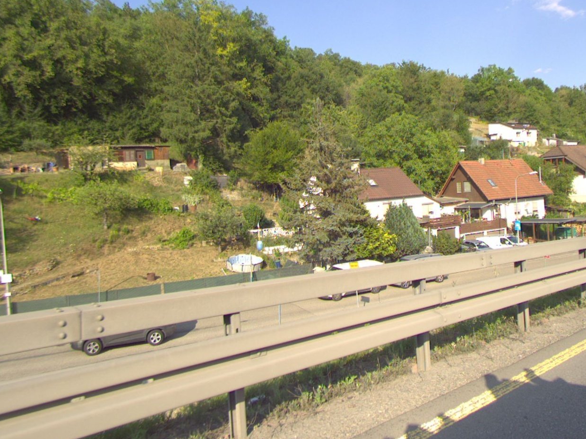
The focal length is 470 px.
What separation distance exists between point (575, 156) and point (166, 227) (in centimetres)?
5102

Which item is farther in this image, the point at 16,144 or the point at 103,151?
the point at 16,144

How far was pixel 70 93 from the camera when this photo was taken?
55027mm

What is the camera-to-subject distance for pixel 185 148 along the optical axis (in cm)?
5719

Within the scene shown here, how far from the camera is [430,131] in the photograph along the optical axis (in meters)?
60.9

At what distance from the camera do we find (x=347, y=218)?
33.4 meters

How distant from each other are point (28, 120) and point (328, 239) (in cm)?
4065

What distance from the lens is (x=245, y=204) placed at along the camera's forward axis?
144ft

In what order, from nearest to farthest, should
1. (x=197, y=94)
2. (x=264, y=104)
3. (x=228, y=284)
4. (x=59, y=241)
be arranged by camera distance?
(x=228, y=284) → (x=59, y=241) → (x=197, y=94) → (x=264, y=104)

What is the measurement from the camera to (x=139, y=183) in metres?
49.6

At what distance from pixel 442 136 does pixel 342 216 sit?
122 feet

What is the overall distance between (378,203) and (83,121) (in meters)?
40.2

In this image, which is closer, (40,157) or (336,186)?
(336,186)

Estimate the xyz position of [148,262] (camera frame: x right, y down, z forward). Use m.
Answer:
(-11.48, 3.28, 38.22)

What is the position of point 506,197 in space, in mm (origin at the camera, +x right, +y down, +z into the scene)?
(24401, -2466, 52542)

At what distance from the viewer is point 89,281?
34.1 metres

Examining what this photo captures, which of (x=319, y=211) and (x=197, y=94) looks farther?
(x=197, y=94)

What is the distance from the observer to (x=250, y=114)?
238 feet

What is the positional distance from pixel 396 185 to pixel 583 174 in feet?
95.4

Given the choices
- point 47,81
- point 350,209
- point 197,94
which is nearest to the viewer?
point 350,209

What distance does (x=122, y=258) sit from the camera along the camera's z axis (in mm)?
37955

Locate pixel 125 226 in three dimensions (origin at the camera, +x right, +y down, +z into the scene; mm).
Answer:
(-14301, 590, 40834)

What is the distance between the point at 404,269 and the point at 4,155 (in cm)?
4302
